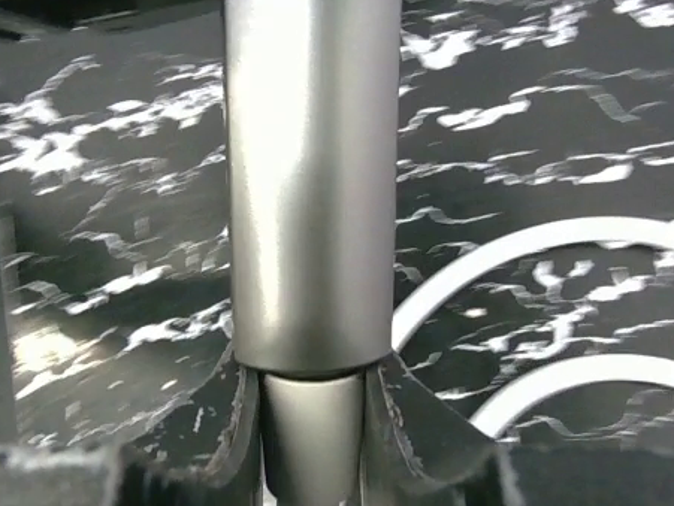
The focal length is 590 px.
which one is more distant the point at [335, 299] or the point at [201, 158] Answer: Ranking the point at [335, 299] and the point at [201, 158] by depth, the farther comes out as the point at [201, 158].
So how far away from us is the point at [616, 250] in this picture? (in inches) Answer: The distance from the camera to the point at [616, 250] is 13.7 inches.
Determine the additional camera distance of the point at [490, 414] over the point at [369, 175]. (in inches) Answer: From the viewpoint, the point at [490, 414] is farther than the point at [369, 175] by approximately 8.1 inches.
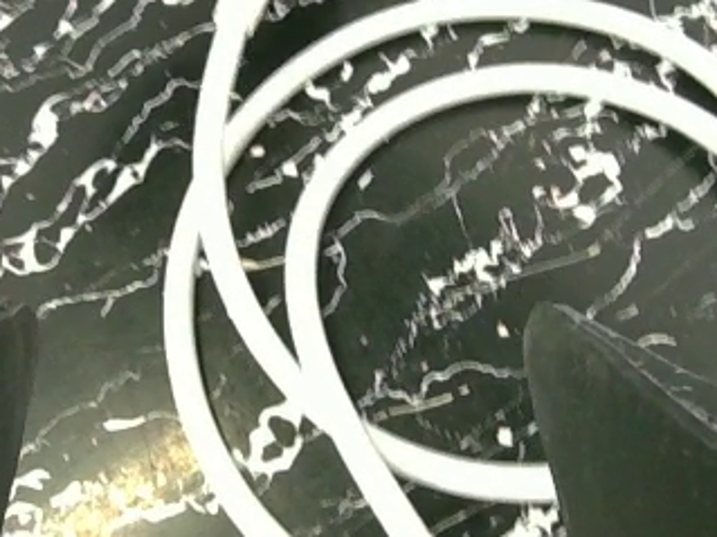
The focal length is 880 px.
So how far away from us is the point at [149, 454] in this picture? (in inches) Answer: The distance from the camera to the point at [149, 454] is 15.6 inches.
